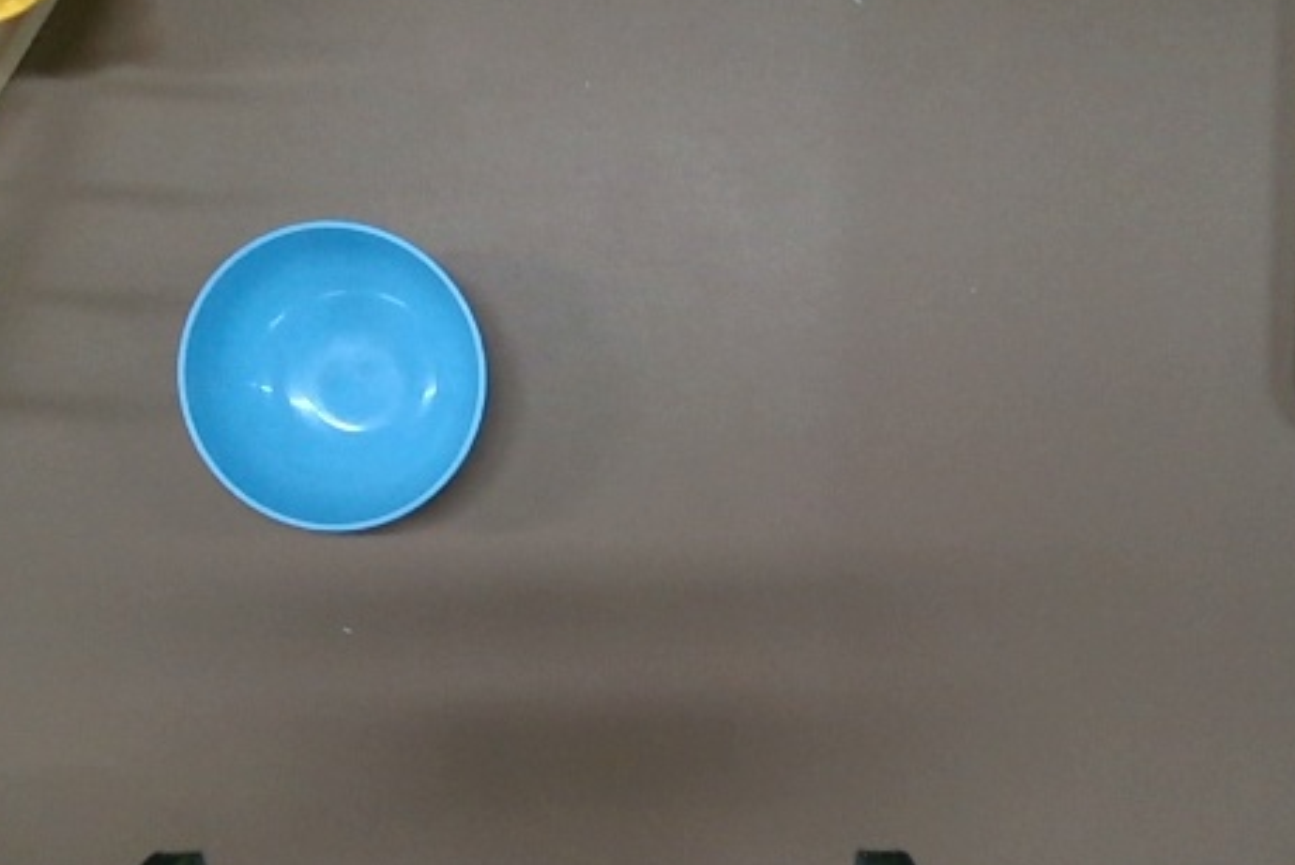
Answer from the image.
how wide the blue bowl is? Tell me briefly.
Around 0.136 m, I'd say.
